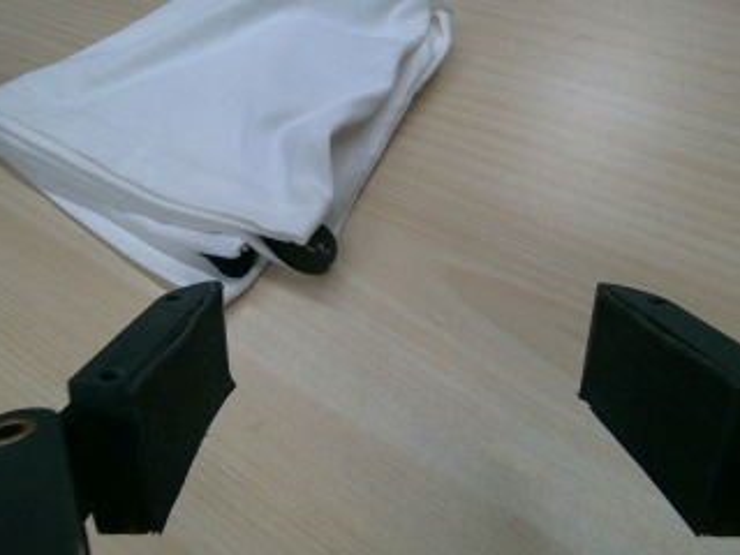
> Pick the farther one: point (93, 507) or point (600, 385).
point (600, 385)
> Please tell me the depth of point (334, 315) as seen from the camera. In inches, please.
7.0 in
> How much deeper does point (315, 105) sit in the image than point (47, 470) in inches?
6.2 in
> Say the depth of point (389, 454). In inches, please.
5.9 in
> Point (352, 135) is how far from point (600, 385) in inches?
5.9 in
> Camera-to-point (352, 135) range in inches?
8.3 in
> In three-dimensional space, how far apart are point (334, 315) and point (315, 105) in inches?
3.6 in
